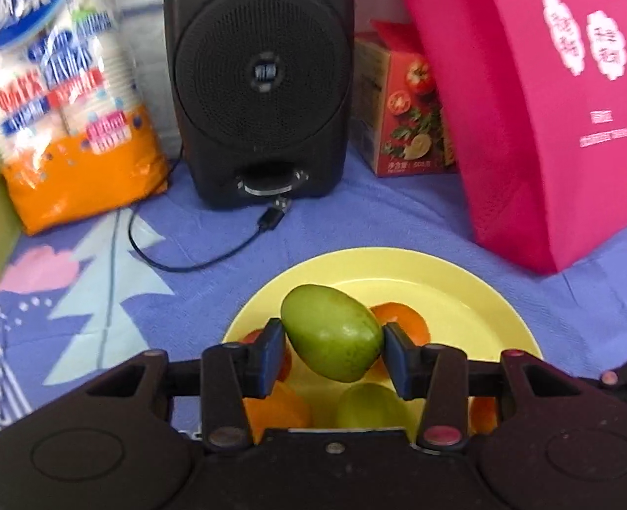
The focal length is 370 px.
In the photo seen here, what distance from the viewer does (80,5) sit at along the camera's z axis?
7.39 inches

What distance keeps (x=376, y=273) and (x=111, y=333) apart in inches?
6.83

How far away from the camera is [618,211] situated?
0.266m

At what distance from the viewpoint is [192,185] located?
12.18 inches

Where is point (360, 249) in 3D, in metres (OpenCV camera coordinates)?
(0.030, -0.003, 0.233)

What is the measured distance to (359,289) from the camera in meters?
0.232

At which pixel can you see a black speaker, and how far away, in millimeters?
(258,58), 208 millimeters

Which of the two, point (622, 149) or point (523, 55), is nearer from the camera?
point (523, 55)

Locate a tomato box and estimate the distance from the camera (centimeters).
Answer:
(399, 108), 27.3 centimeters

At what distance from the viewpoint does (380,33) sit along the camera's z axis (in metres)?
0.258

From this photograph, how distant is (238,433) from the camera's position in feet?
0.205

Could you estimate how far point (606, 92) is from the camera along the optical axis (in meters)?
0.237

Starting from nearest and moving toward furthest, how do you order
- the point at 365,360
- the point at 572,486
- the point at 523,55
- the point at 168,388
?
the point at 572,486 → the point at 168,388 → the point at 365,360 → the point at 523,55

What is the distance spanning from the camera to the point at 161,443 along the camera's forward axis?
0.185 ft

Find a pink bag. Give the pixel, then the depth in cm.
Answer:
[551, 78], 19.5 cm

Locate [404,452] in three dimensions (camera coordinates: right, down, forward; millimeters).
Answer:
(15, 34, 56)

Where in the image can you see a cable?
[270, 217]

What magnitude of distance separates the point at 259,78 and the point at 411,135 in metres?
0.140

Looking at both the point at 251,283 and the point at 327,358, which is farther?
the point at 251,283

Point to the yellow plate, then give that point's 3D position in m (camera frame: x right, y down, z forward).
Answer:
[458,280], at (0.092, 0.017, 0.224)

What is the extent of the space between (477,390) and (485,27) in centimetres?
20.8

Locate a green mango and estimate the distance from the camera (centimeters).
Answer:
(332,332), 13.8 centimeters

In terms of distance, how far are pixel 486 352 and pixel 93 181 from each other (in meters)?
0.307
